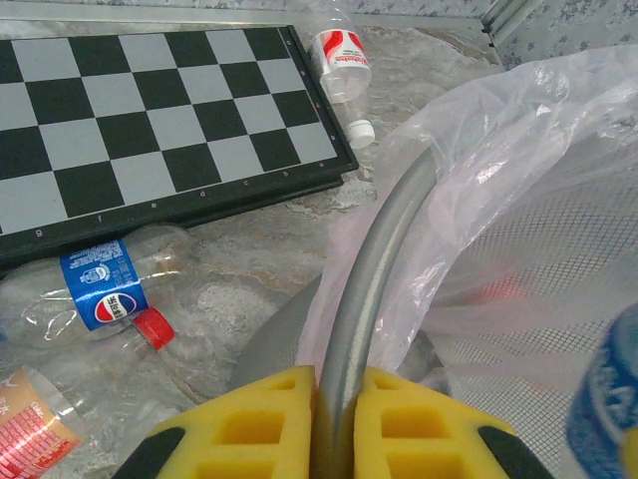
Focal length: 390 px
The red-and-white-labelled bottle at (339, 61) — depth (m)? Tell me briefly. About 0.408 metres.
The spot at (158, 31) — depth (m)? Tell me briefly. About 0.423 metres.
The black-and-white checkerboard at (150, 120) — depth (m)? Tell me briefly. About 0.332 metres.
